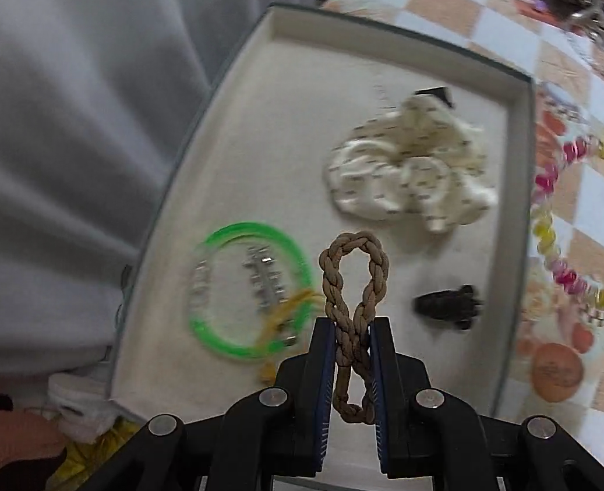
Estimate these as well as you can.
straight-line distance the small dark clip at 449,307 to the cream scrunchie at 408,170: 8.1 centimeters
which farther the white tray at 245,118 or the small dark clip at 449,307: The white tray
nearer item, the point at 526,51 vs the cream scrunchie at 408,170: The cream scrunchie at 408,170
the point at 414,373 distance from lens: 8.8 centimeters
the point at 113,63/the point at 447,103 farther from lens: The point at 113,63
